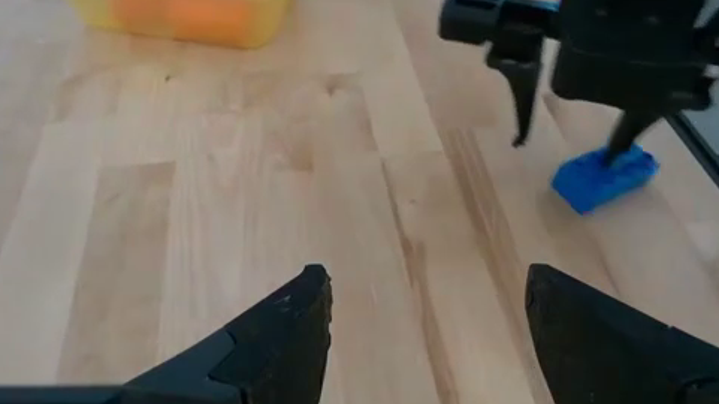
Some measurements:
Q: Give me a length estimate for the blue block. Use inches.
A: approximately 2.5 inches
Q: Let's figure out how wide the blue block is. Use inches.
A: approximately 1.3 inches
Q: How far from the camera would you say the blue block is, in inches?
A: approximately 12.0 inches
